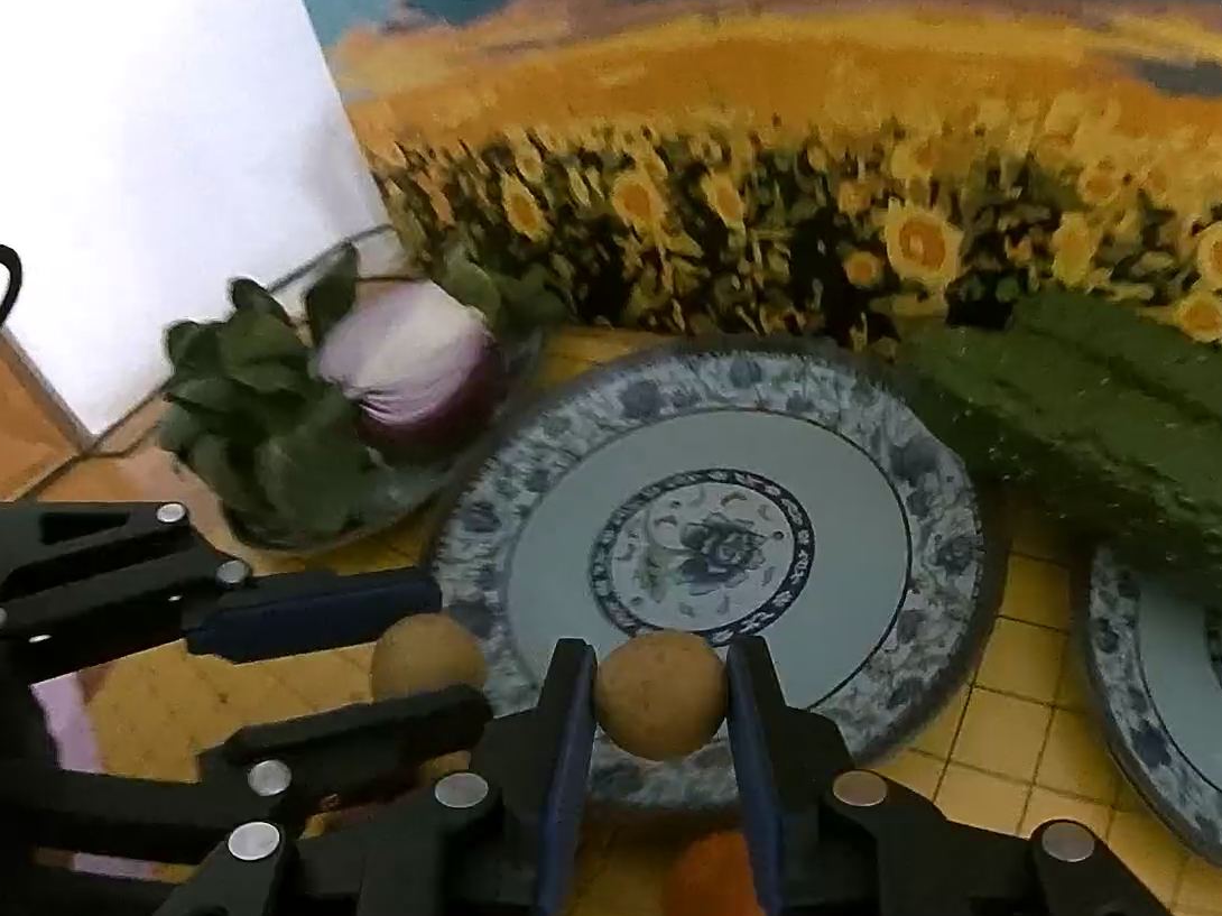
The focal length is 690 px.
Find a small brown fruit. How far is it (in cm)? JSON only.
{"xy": [660, 687], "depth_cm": 10.7}
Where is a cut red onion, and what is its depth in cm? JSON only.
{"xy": [417, 363], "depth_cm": 24.0}
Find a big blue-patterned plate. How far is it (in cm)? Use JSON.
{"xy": [722, 490], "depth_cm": 21.9}
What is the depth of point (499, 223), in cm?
29.8
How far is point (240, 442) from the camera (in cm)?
23.0
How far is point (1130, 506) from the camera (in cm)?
13.5
